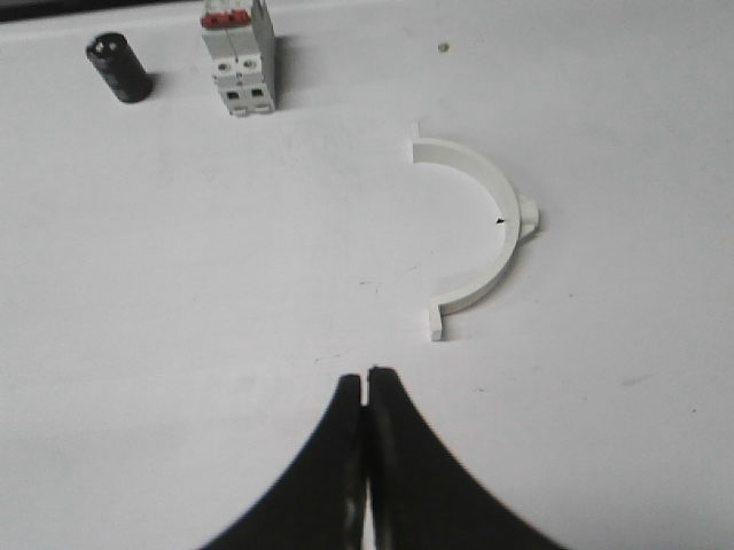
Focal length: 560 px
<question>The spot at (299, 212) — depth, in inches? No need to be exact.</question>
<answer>Somewhere near 15 in.</answer>
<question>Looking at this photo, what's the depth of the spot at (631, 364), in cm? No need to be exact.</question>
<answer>Approximately 32 cm.</answer>
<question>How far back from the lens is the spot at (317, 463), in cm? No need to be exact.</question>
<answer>Approximately 8 cm.</answer>
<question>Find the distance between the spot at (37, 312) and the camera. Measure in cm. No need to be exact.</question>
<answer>The spot at (37, 312) sits about 37 cm away.</answer>
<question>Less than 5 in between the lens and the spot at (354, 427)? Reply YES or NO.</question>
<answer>YES.</answer>
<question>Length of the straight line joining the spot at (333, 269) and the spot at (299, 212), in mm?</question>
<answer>Approximately 50 mm.</answer>
